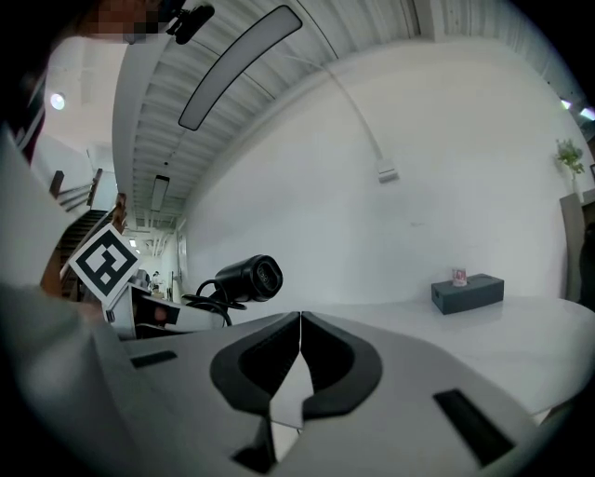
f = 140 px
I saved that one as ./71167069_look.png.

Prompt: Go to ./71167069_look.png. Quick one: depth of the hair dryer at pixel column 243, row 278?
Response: 17.6 cm

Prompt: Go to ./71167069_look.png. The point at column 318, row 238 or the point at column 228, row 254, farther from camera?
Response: The point at column 228, row 254

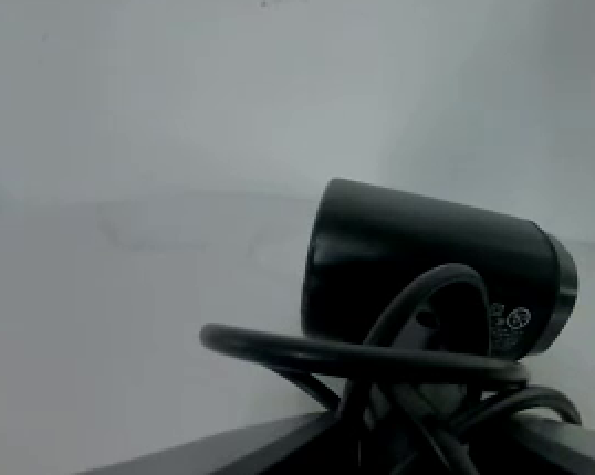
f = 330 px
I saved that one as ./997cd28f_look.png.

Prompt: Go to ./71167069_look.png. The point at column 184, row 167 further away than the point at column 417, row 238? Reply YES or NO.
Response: YES

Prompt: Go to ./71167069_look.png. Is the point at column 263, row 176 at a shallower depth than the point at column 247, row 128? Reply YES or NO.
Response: YES

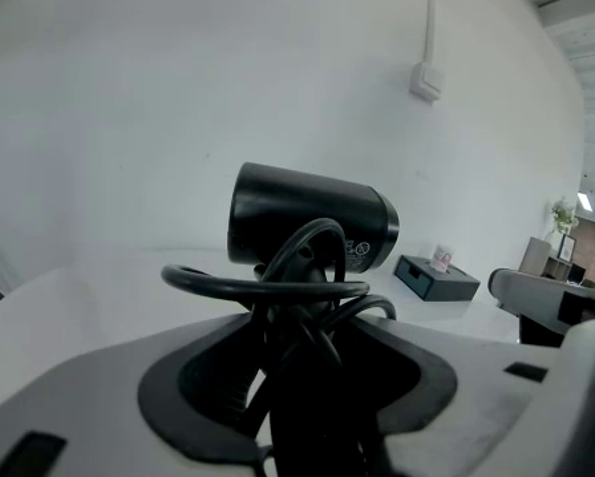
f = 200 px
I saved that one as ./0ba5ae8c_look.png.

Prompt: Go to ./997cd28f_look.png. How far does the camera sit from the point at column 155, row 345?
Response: 19.1 cm

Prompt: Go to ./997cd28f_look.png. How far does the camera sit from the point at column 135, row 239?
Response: 31.0 cm

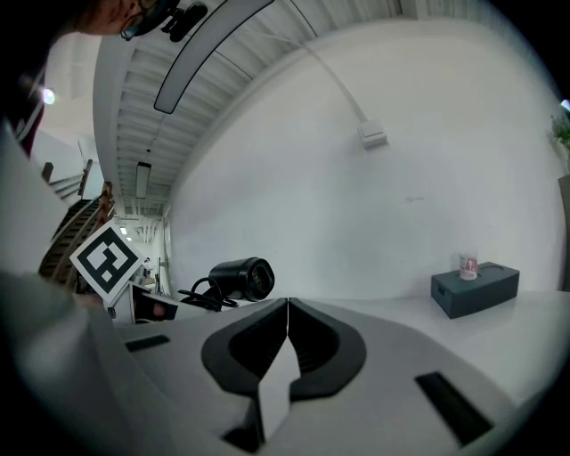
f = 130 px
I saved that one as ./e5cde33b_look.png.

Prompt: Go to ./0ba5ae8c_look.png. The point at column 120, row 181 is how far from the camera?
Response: 40.6 cm

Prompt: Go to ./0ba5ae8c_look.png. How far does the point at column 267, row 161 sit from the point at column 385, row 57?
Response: 43.1 cm

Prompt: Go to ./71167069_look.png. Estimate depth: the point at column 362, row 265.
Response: 59.2 cm

